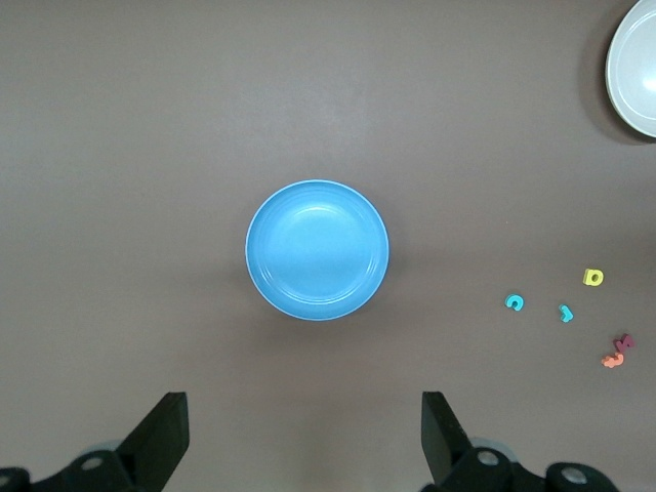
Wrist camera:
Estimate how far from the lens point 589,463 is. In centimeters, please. Approx. 64.6 cm
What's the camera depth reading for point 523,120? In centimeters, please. Approx. 54.8 cm
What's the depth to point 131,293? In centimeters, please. Approx. 57.5 cm
